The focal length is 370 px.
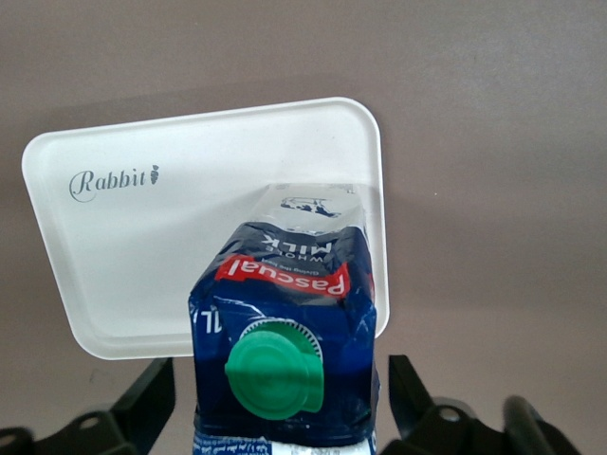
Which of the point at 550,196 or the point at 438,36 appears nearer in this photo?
the point at 438,36

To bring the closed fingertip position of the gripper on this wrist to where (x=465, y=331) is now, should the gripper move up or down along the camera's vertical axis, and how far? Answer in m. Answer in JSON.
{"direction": "down", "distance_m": 0.035}

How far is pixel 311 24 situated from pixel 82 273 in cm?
30.1

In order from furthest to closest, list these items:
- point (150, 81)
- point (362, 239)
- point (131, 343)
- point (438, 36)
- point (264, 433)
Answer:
point (131, 343), point (150, 81), point (438, 36), point (362, 239), point (264, 433)

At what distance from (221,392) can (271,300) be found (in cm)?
3.8

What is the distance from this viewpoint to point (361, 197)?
1.001 ft

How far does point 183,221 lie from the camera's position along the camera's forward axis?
12.77 inches

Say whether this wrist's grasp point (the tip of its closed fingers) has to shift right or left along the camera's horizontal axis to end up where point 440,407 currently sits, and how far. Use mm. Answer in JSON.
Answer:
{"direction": "right", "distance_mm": 51}

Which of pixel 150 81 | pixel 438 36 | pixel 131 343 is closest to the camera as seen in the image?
pixel 438 36

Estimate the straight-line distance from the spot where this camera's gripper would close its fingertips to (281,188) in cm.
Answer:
15.8

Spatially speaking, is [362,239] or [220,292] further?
[362,239]

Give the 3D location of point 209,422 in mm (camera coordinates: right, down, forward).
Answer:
(-35, 71, 133)

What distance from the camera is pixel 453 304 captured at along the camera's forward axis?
0.33 m

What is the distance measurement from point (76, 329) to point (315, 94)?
0.32 meters

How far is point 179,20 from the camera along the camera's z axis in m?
0.28

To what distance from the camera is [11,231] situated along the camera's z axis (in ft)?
1.12

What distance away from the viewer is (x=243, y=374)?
0.406 ft

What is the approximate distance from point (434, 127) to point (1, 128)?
36.9 centimetres

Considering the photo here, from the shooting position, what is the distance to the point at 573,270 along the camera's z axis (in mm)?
317

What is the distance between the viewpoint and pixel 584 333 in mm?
331

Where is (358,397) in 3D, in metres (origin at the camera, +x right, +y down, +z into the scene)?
(0.018, 0.059, 0.128)

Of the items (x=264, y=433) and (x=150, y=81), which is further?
(x=150, y=81)

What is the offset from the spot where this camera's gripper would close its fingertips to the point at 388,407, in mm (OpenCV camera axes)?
(93, 119, 201)

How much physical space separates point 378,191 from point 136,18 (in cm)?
23.7

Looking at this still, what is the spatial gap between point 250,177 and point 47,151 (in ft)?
0.58

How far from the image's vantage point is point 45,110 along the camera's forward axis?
31.0 centimetres

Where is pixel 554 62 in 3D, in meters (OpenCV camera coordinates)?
(0.189, -0.127, 0.276)
